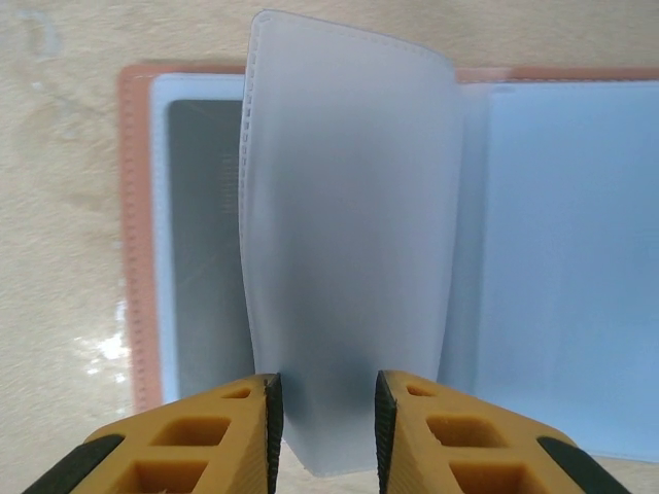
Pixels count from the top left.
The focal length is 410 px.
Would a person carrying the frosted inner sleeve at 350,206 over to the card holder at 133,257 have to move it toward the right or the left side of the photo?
left
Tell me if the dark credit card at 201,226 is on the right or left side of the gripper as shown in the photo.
left
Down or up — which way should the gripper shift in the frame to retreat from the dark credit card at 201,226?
down
